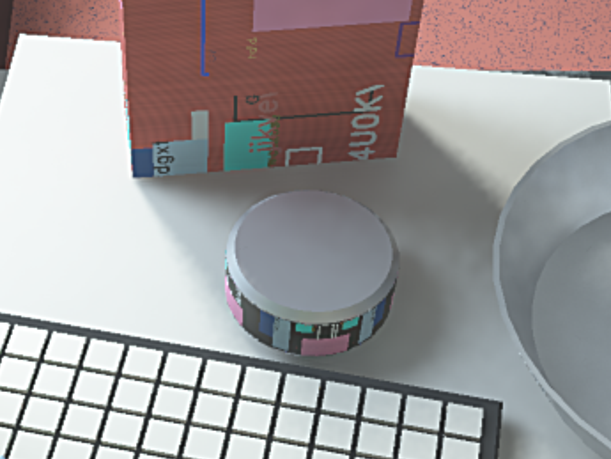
- pixel (425, 73) camera depth: 0.776m
- Euclidean pixel (440, 15)–pixel (238, 266): 1.525m
- direct distance pixel (482, 371)–pixel (57, 330): 0.208m
- depth at pixel (482, 371): 0.639m
- pixel (238, 266) vs pixel (440, 15) closest: pixel (238, 266)
- pixel (57, 330) z distance from camera: 0.621m
- true distance pixel (333, 272) to pixel (32, 346): 0.149m
- pixel (333, 272) camera depth: 0.629m
